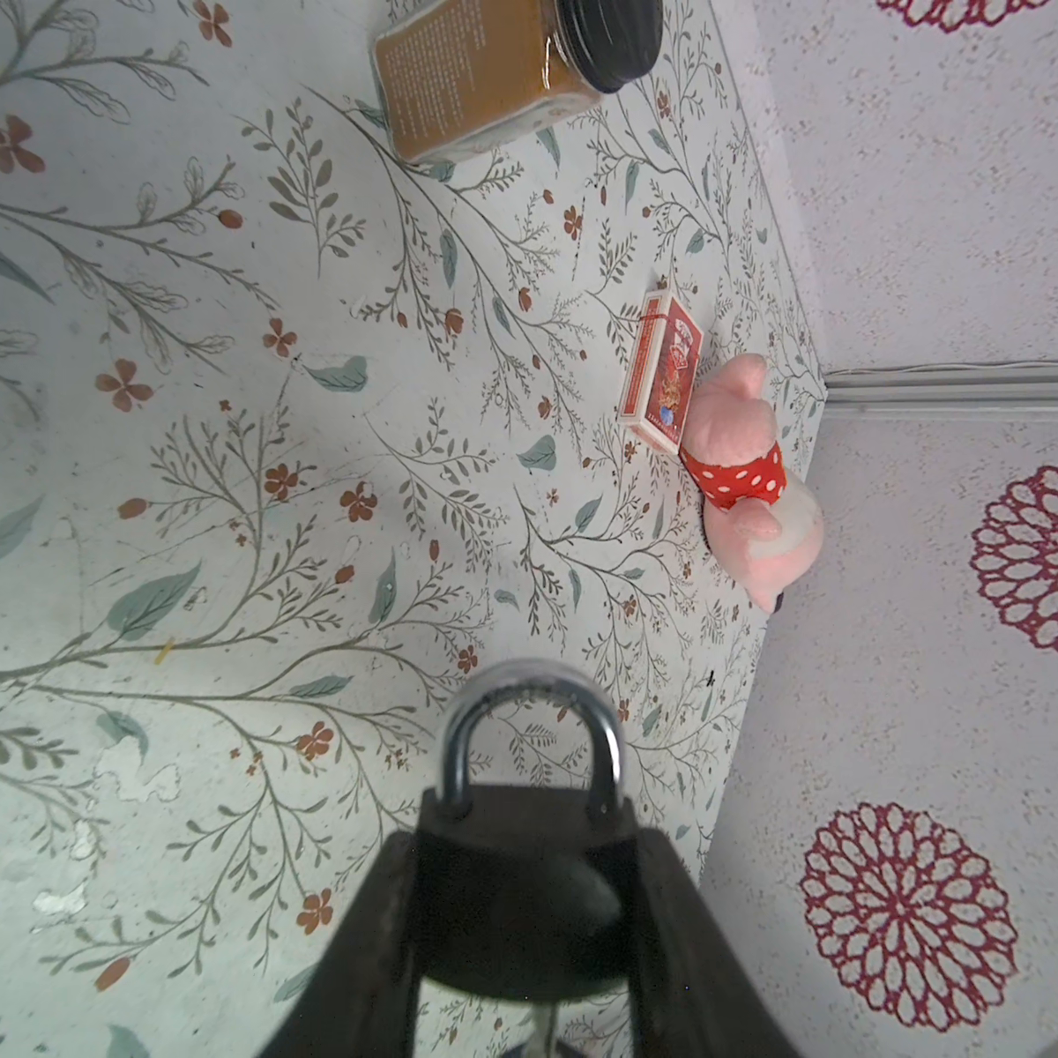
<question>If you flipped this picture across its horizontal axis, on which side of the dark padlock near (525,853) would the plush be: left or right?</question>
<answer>right</answer>
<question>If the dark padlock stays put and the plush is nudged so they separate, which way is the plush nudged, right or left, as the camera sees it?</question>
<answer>right</answer>
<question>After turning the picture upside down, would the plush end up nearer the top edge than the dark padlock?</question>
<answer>no</answer>
